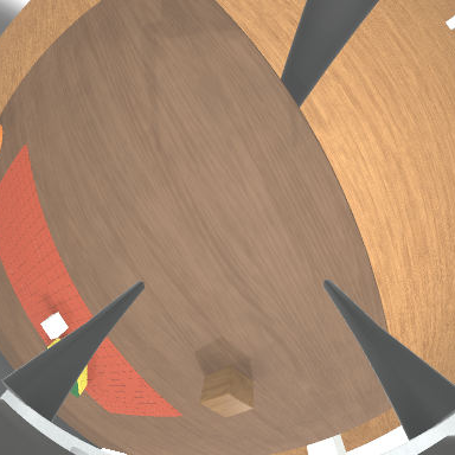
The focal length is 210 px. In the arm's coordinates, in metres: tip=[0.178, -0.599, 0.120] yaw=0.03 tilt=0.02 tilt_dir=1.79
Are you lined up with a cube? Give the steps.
Cube: pixel (228, 392)
Spot straight below the gripper: (237, 249)
Offset right in the image ≈ -0.014 m
Offset up in the image ≈ -0.142 m
Image right, in the arm's axes = (cos(yaw), sin(yaw)) = (cos(0.03), sin(0.03)) = (1.000, 0.030)
Image up, in the arm's axes = (-sin(yaw), cos(yaw)) = (-0.030, 1.000)
Move = offset right × image right + offset up × image up = -0.014 × (1.000, 0.030) + (-0.142) × (-0.030, 1.000) = (-0.010, -0.142) m
New position = tip + move = (0.178, -0.599) + (-0.010, -0.142) = (0.168, -0.741) m
Distance to move = √((-0.010)² + (-0.142)²) = 0.142 m
Lined up (within 0.02 m)? 0.142 ≥ 0.02, so no
